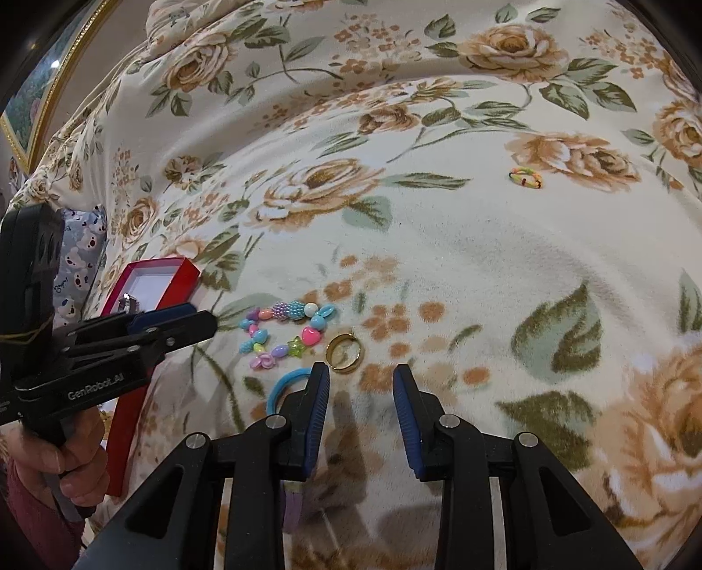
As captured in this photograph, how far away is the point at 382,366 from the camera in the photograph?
5.53 inches

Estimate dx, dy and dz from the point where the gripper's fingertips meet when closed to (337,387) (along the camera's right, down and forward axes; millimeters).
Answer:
(-12, 11, 13)

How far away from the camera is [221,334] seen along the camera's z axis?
0.203 metres

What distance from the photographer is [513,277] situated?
137 mm

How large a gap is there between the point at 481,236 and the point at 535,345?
81 mm

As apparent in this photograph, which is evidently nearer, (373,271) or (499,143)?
(373,271)

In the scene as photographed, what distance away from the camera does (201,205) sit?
389 millimetres

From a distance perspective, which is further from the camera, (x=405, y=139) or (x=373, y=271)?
(x=405, y=139)

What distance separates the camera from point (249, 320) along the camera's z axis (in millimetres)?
197

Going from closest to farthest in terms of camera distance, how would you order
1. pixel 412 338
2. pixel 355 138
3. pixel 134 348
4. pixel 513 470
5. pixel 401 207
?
pixel 513 470 < pixel 134 348 < pixel 412 338 < pixel 401 207 < pixel 355 138

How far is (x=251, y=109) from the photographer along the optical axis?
37.4 cm

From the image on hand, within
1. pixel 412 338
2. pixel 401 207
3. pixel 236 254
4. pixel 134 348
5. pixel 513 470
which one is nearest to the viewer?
pixel 513 470

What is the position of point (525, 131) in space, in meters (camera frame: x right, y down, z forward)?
(0.187, -0.187, 0.211)

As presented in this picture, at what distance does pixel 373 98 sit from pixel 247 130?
0.795ft

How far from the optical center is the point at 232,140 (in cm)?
41.9

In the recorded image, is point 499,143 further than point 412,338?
Yes

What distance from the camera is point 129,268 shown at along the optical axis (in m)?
0.329

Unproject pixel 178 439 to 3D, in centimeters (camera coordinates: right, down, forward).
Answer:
(-13.8, 10.7, 15.5)

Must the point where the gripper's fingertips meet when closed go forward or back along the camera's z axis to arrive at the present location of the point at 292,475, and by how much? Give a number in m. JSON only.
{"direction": "back", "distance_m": 0.065}

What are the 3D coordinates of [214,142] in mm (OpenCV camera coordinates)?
(-282, -315, 416)

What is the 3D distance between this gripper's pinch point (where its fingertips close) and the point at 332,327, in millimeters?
46

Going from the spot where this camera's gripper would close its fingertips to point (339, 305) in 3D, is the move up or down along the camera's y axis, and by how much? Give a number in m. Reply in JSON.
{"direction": "up", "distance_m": 0.033}

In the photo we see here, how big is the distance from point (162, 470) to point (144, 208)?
685mm

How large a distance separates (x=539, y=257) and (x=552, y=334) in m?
0.051

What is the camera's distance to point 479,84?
278 millimetres

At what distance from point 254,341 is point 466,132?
0.293 metres

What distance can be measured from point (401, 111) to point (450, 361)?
1.104 feet
